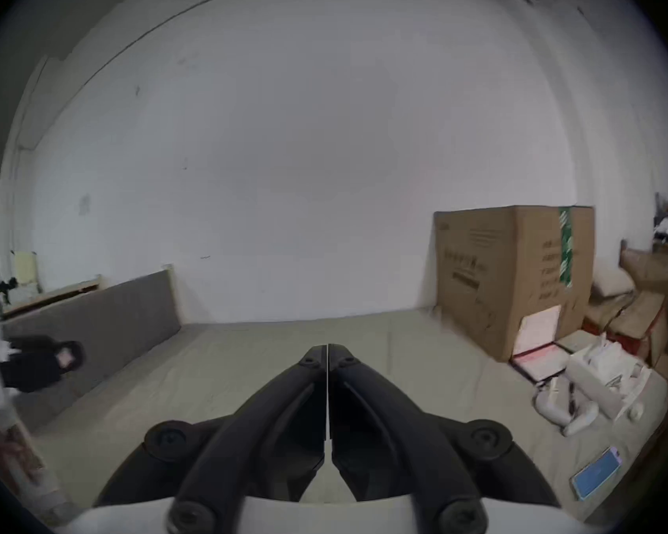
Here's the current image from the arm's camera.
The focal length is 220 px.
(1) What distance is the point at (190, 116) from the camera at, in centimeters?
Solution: The point at (190, 116) sits about 96 cm away.
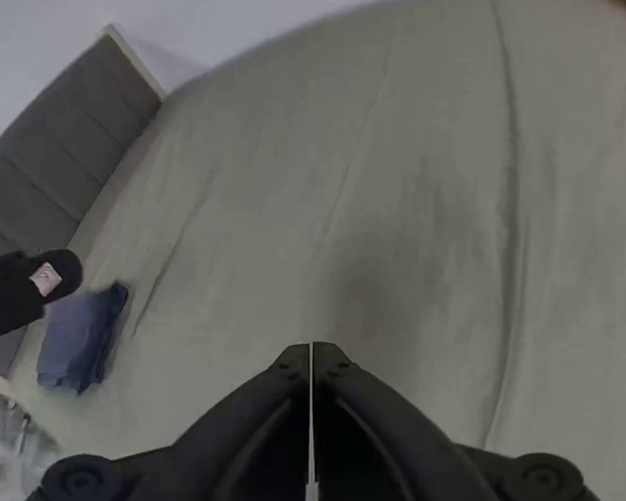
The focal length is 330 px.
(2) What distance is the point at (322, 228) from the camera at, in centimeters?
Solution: The point at (322, 228) sits about 40 cm away.
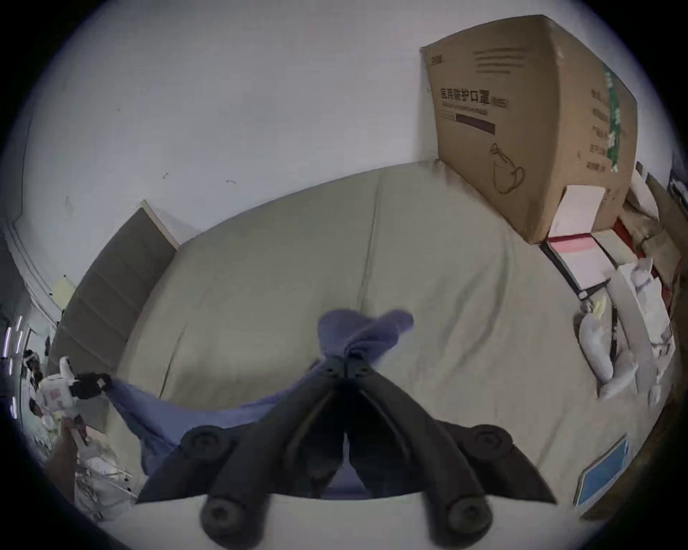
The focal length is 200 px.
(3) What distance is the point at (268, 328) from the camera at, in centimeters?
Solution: The point at (268, 328) sits about 38 cm away.
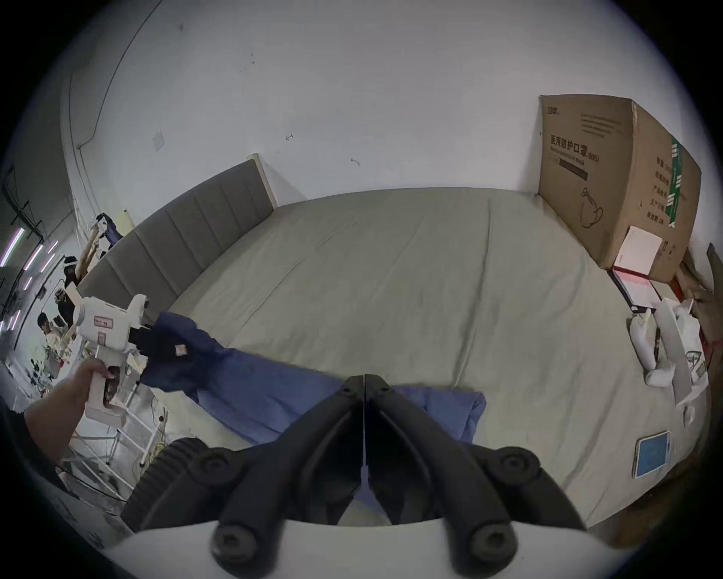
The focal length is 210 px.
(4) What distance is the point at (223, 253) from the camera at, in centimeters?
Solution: The point at (223, 253) sits about 87 cm away.
